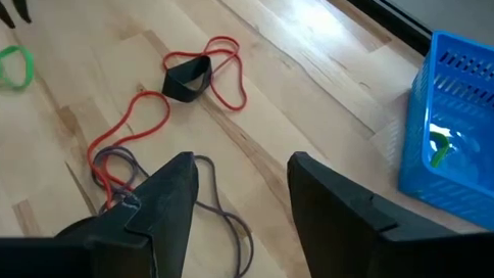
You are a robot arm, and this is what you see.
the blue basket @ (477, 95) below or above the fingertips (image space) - Above
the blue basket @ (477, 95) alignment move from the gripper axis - 23 cm to the right / 4 cm down
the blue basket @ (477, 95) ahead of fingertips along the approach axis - 20 cm
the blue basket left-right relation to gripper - Right
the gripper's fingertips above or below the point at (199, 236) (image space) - Above
